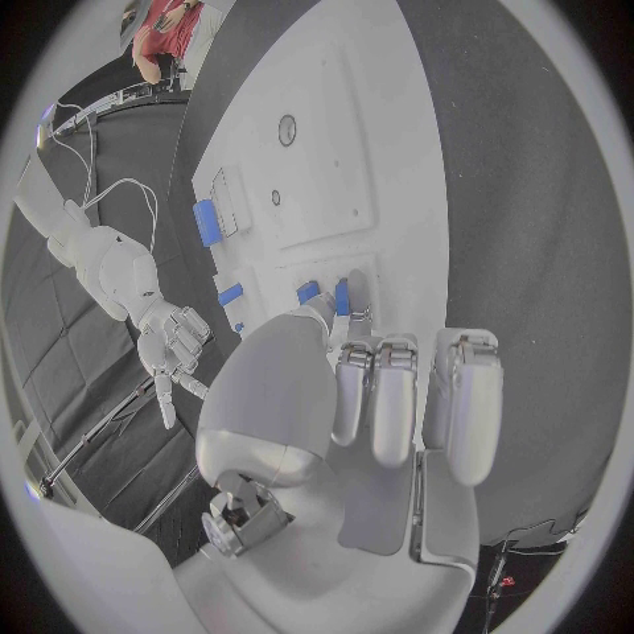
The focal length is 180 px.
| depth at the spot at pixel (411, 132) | 8 centimeters |
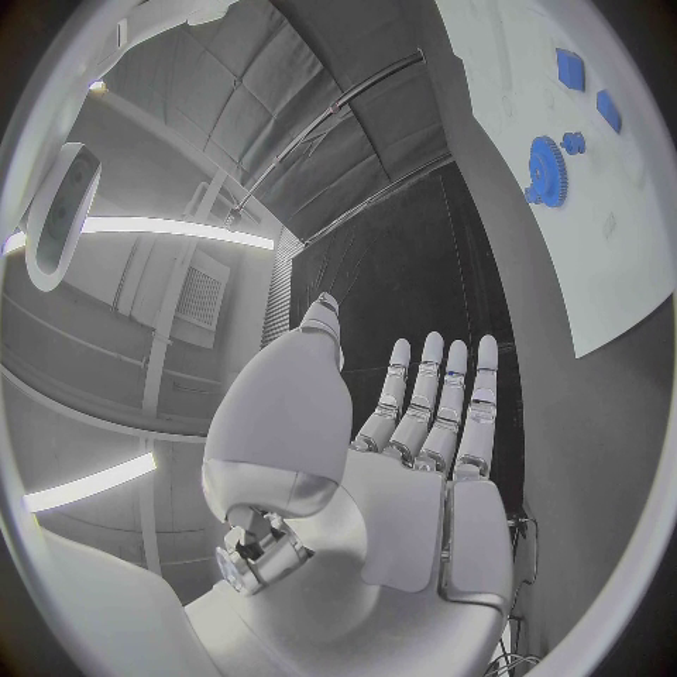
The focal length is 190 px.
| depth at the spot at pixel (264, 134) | 81 centimeters |
